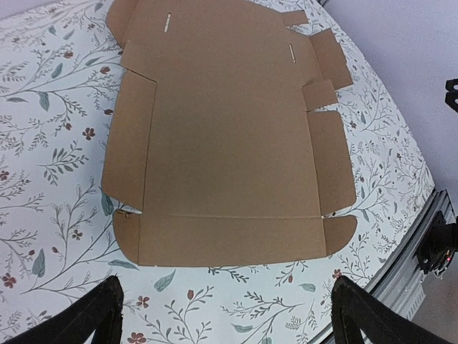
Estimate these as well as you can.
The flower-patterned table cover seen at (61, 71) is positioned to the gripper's left.
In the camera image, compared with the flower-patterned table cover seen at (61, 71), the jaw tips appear lower.
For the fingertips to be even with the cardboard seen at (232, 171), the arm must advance 22.5 cm.
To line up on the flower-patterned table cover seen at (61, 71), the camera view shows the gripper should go up.
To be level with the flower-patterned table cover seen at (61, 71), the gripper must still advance 25.4 cm.
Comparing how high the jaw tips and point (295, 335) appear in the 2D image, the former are higher.
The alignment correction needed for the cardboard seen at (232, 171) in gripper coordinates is 0.7 cm right and 5.1 cm down.
